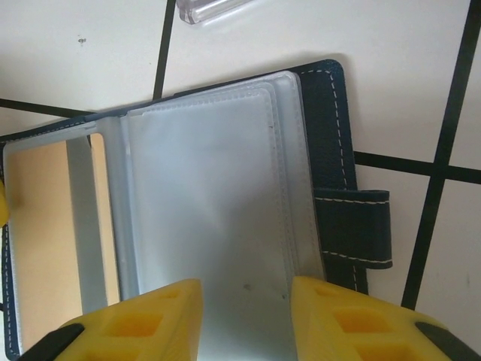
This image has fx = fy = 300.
pre-approach TCP alignment for the wallet (cm): left 0.8; up 2.7
end effector approach offset of the wallet (cm): 2.1
